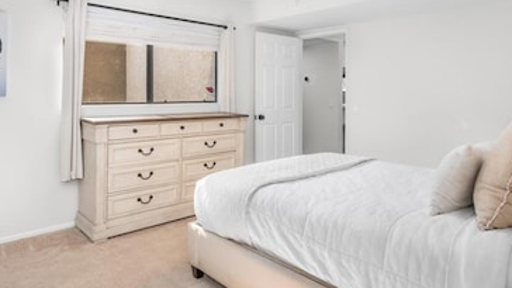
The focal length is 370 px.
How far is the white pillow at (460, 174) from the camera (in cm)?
170.4
